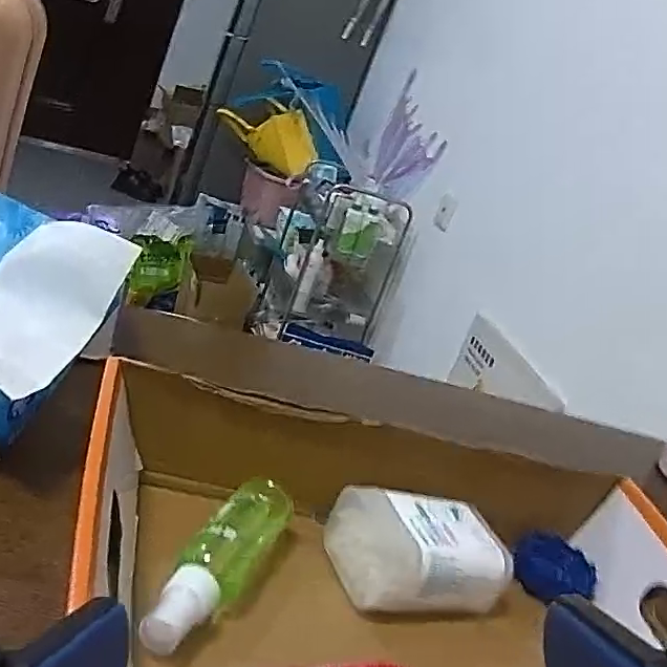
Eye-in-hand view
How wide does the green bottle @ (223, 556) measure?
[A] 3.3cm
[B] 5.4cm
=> [A]
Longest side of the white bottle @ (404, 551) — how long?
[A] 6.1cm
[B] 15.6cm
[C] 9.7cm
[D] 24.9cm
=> [C]
